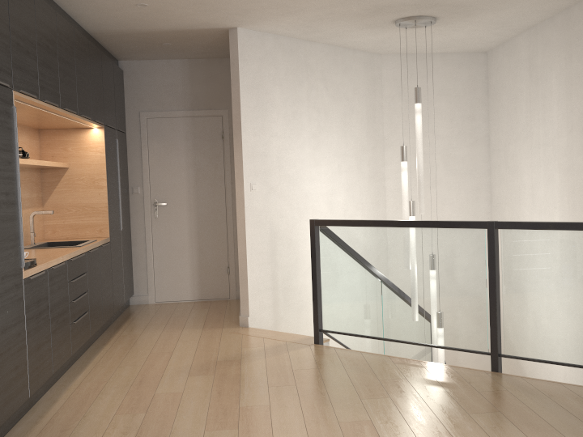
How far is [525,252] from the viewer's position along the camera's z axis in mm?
4566

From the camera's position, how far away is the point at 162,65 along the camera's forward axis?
7.94m

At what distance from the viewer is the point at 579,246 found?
4.34m

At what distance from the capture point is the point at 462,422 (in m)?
3.81

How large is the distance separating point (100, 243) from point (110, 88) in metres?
1.68

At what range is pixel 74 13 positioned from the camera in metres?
5.68

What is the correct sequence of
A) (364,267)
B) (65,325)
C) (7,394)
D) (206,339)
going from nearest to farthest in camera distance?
(7,394) → (65,325) → (364,267) → (206,339)

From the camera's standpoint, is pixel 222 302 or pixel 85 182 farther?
pixel 222 302

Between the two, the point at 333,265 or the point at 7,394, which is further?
the point at 333,265

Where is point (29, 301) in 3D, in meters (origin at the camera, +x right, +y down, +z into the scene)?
(-1.55, 0.49, 4.29)

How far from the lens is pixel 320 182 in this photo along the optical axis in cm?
727

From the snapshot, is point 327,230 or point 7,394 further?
point 327,230

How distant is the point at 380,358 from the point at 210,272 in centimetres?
327

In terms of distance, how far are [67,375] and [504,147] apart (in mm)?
5035

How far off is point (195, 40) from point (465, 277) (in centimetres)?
364

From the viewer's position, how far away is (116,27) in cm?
622

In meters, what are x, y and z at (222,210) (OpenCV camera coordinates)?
(-0.77, -0.10, 8.06)

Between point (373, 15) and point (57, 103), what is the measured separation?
8.94 ft

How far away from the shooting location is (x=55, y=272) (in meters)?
4.88

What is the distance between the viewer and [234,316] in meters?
7.08

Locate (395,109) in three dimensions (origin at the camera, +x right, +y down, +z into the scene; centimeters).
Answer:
(118, -124, 812)

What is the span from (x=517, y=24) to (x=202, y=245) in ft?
13.2

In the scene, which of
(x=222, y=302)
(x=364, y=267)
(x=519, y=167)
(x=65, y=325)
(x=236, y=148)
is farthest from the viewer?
(x=222, y=302)
